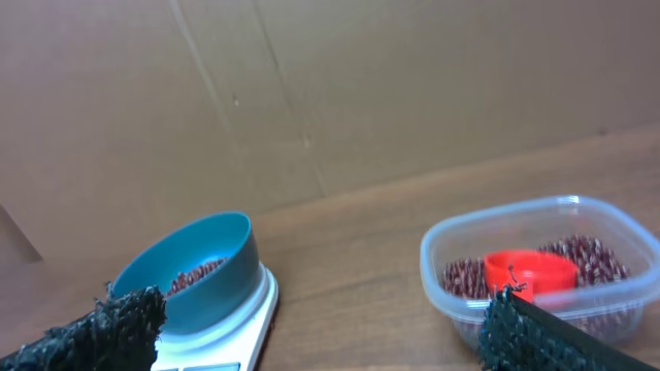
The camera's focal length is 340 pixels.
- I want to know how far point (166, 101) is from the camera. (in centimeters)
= 62.9
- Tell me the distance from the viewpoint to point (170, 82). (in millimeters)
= 613
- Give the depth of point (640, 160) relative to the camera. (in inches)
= 16.7
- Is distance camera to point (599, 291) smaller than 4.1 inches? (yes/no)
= no
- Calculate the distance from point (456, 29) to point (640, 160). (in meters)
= 0.300
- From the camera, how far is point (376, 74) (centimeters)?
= 54.7
